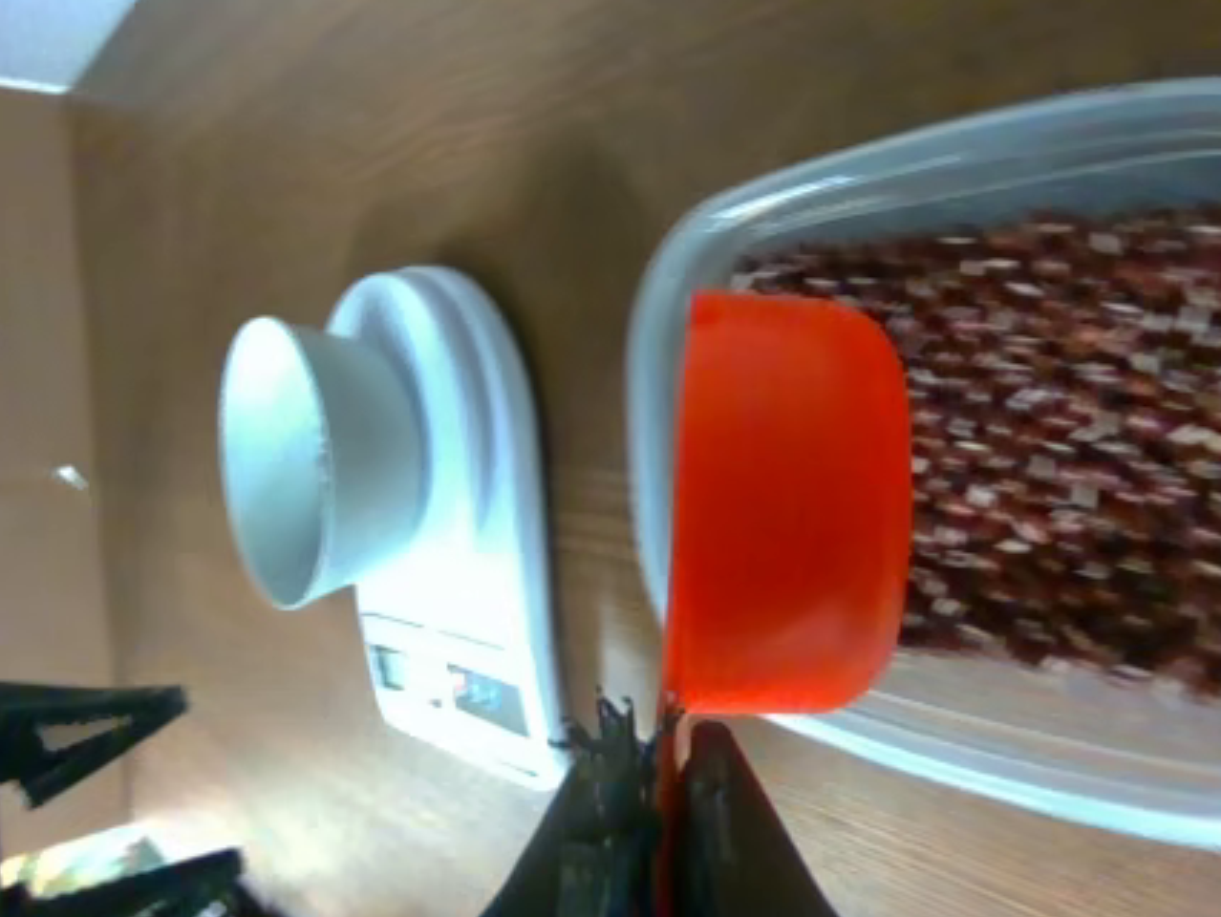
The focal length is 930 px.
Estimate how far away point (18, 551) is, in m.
1.00
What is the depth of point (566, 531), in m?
0.38
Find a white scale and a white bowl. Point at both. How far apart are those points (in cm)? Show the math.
White scale: at (451, 603), depth ≈ 40.3 cm
White bowl: at (319, 411), depth ≈ 34.1 cm
Gap across the image ≈ 8.9 cm
Depth gap = 40.3 − 34.1 = 6.2 cm
Straight-line distance = √(gap across the image² + depth gap²) = √(8.9² + 6.2²) = 10.8 cm
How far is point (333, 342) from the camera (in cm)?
37.2
